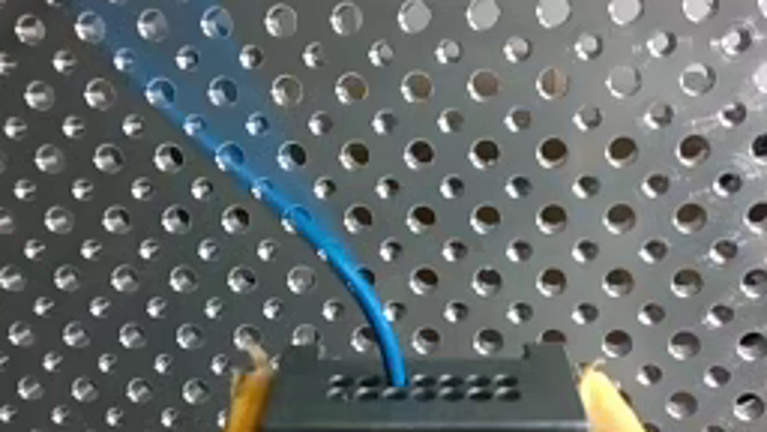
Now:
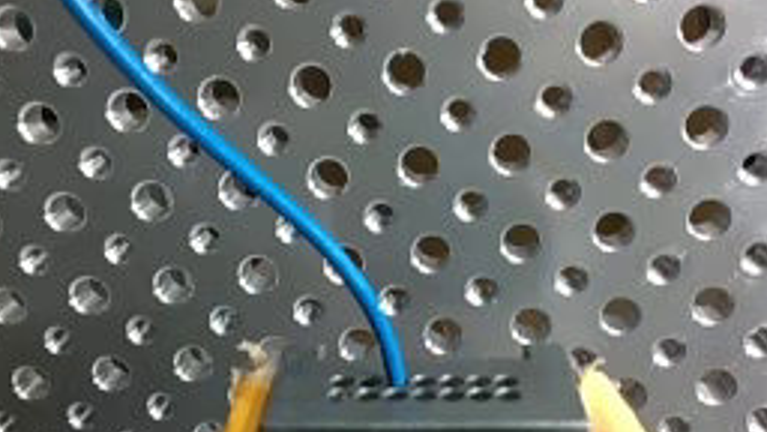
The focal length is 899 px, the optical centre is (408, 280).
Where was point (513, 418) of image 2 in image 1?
moved
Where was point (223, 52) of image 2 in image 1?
[370, 252]
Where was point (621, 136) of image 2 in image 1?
[628, 339]
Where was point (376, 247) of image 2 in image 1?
hidden
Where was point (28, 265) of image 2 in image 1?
[214, 367]
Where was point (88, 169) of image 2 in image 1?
[267, 311]
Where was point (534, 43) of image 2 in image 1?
[576, 275]
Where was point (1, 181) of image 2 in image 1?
[208, 311]
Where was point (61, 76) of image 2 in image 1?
[261, 251]
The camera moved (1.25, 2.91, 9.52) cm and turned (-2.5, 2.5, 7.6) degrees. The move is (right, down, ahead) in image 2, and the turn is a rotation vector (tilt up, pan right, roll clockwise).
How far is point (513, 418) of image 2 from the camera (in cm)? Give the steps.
In image 1: it moved, so can't triangulate
Estimated depth: about 11.1 cm
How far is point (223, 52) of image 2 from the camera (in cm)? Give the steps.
In image 1: (370, 252)
Lens distortion: small
Corrected for the turn = (370, 252) rotated by (2.5, -2.5, -7.6) degrees = (325, 221)
Parallax in y = 221 - 52 = 169 px
Pixels from centre = 221 - 280 = -59 px
Depth = (focal length * move down - pixels from centre * move ahead) / parallax = (899 * 2.91 - (-59) * 9.52) / 169 = (2616.09 - (-561.68)) / 169 = 3177.77 / 169 = 18.8 cm
